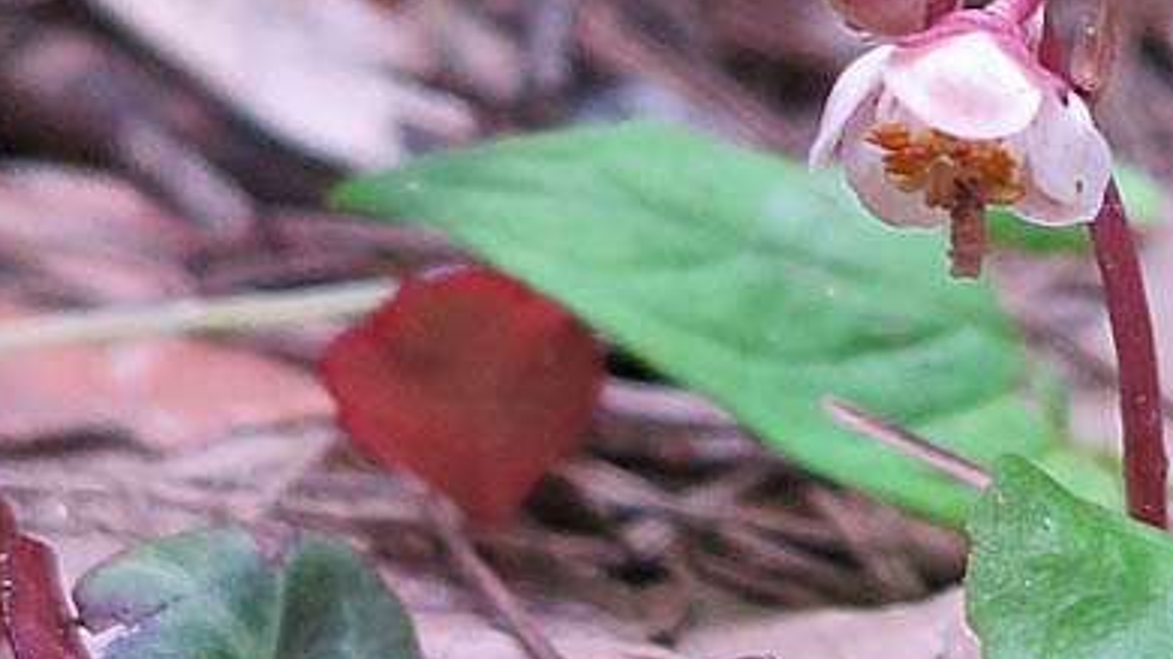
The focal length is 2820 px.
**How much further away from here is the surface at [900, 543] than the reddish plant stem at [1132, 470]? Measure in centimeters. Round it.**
Approximately 4 centimeters.

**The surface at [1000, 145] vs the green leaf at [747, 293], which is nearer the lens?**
The surface at [1000, 145].

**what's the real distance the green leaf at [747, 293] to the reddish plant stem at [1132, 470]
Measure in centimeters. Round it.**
Approximately 4 centimeters.

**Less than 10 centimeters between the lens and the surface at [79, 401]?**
No.

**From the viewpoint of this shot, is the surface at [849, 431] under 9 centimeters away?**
No.

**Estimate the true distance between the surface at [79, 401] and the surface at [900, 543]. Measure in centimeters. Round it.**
Approximately 5 centimeters.

